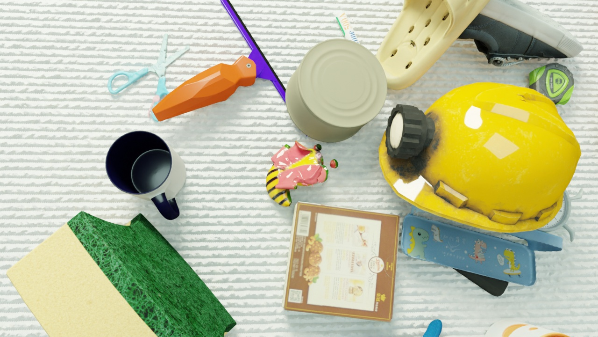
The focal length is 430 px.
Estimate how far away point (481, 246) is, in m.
0.545
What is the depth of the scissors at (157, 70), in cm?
62.2
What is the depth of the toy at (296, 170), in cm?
59.6
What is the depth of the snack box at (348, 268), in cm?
58.5
